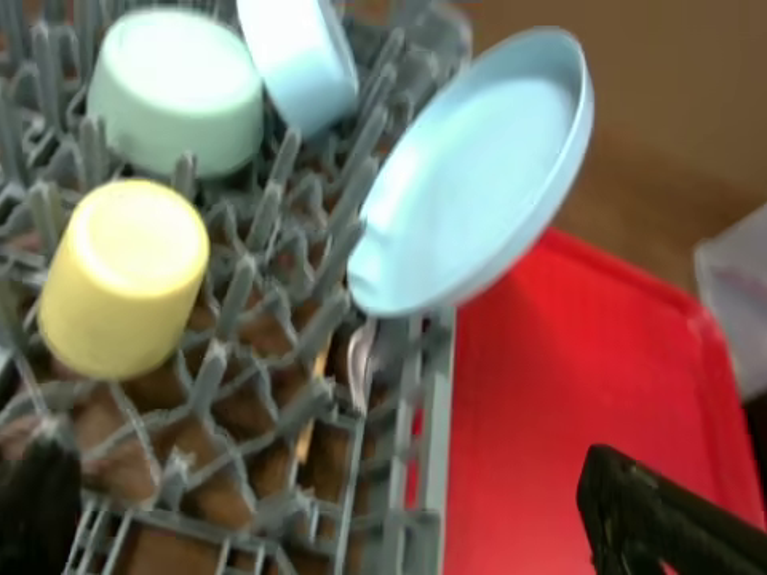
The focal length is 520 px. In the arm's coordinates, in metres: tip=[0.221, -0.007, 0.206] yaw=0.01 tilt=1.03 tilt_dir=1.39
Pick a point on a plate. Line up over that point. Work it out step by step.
Plate: at (472, 176)
Spot straight below the gripper: (197, 552)
Error right in the picture: about 0.128 m
Error up in the picture: about 0.210 m
Picture right, in the arm's axes = (cos(yaw), sin(yaw)) = (cos(0.01), sin(0.01)) = (1.000, 0.010)
Picture up, in the arm's axes = (-sin(yaw), cos(yaw)) = (-0.010, 1.000)
Move = error right * picture right + error up * picture up = 0.128 * (1.000, 0.010) + 0.210 * (-0.010, 1.000) = (0.126, 0.211) m
New position = tip + move = (0.221, -0.007) + (0.126, 0.211) = (0.347, 0.204) m
Distance to move = sqrt(0.126^2 + 0.211^2) = 0.246 m
Already lined up (within 0.02 m)? 0.246 >= 0.02, so no
